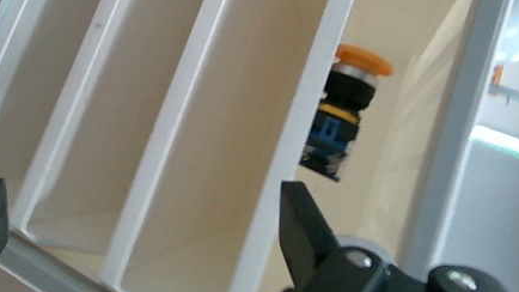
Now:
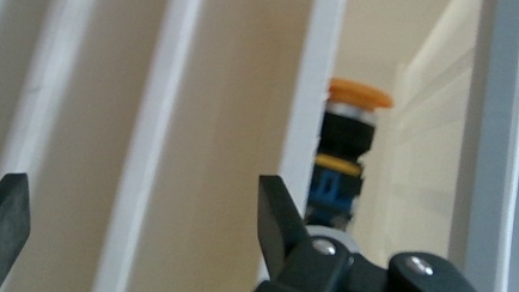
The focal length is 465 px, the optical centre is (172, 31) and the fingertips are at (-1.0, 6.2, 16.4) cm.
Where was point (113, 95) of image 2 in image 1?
[157, 41]
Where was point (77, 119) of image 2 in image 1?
[126, 57]
